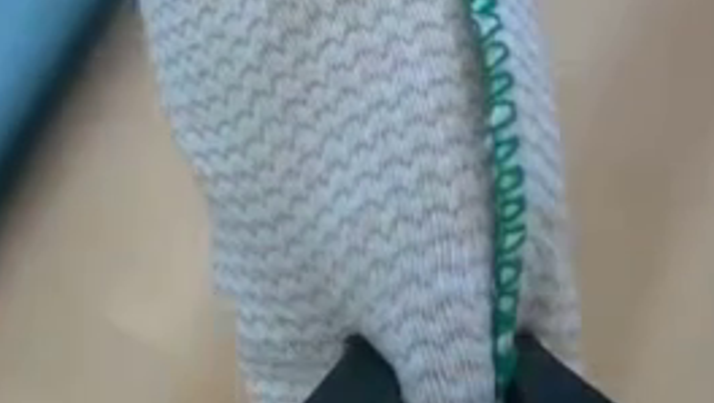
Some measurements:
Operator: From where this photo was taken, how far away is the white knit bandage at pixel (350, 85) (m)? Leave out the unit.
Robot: 0.097
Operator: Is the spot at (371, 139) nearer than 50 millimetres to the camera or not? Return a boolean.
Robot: false
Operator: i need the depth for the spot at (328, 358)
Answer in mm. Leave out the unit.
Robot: 106
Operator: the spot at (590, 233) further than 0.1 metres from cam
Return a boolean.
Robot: true
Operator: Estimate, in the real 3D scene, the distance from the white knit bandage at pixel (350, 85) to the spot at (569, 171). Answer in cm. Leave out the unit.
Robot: 20.6
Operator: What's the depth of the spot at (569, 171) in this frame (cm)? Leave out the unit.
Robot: 29.1
